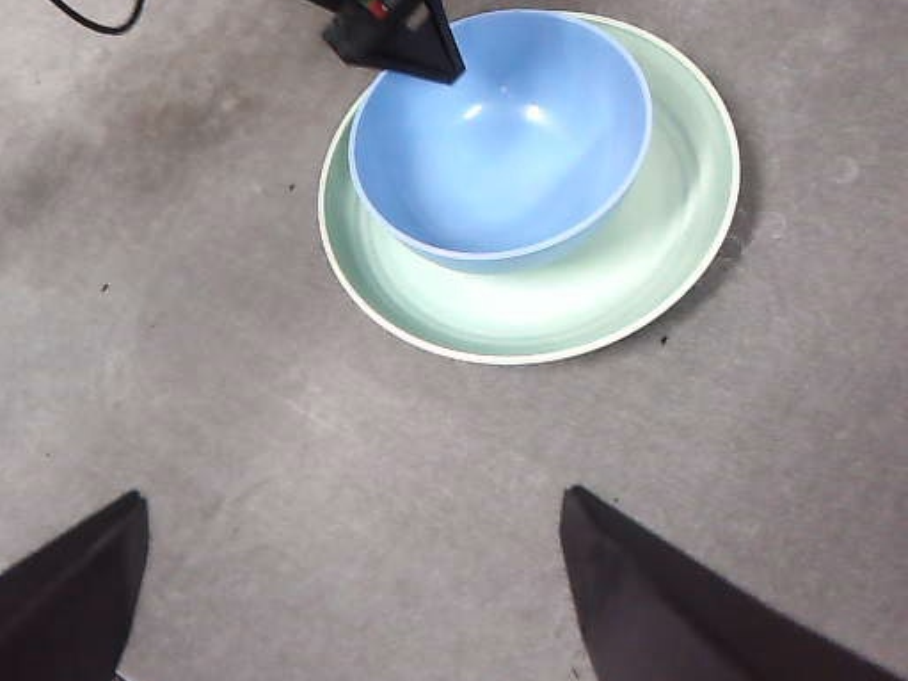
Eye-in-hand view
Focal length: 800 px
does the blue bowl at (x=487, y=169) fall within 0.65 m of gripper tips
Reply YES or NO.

YES

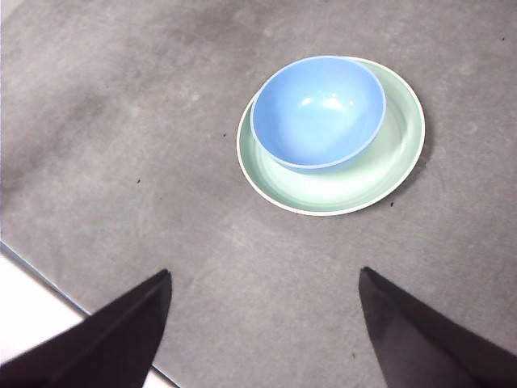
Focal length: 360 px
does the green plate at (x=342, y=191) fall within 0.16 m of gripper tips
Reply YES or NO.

NO

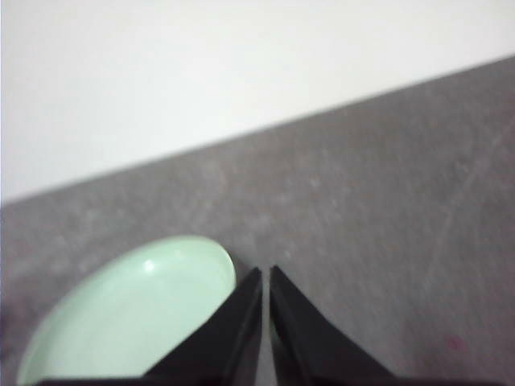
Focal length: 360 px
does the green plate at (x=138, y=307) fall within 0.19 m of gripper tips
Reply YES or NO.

NO

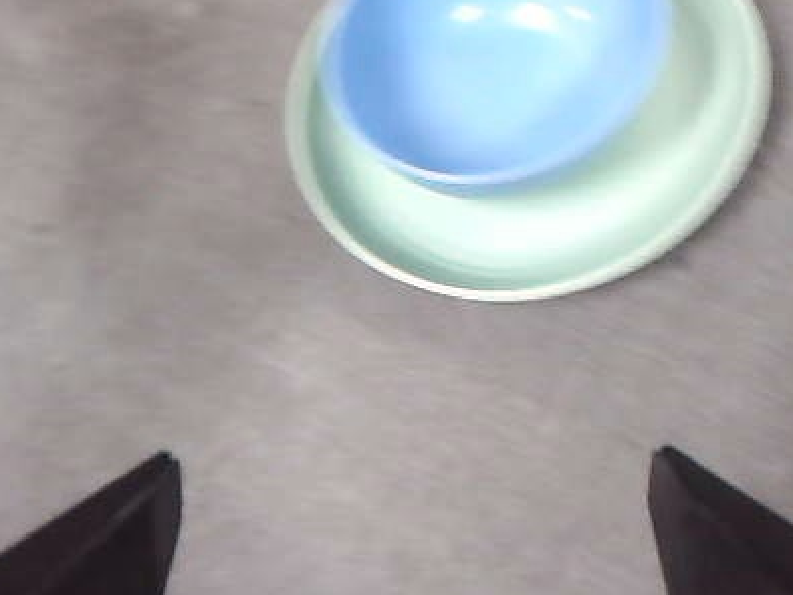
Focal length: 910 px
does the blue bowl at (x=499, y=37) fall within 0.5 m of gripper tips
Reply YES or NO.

YES

